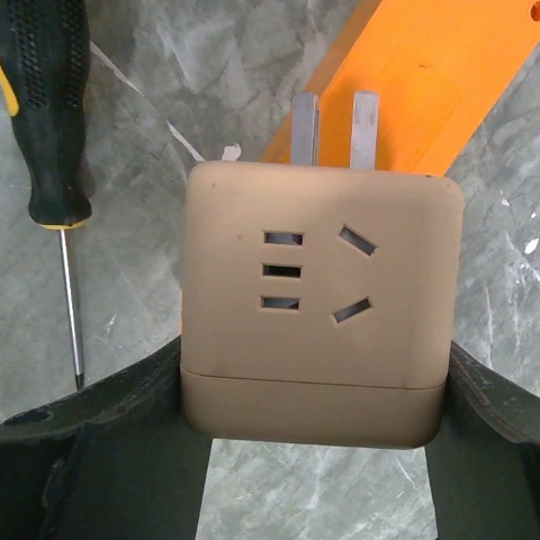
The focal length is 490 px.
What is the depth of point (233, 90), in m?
0.164
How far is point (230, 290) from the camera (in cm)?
9.1
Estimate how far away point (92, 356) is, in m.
0.189
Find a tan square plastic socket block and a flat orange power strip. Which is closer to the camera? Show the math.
Tan square plastic socket block: at (322, 282), depth ≈ 9.1 cm
Flat orange power strip: at (430, 79), depth ≈ 15.0 cm
Compare the depths: 9.1 < 15.0
Closer: tan square plastic socket block
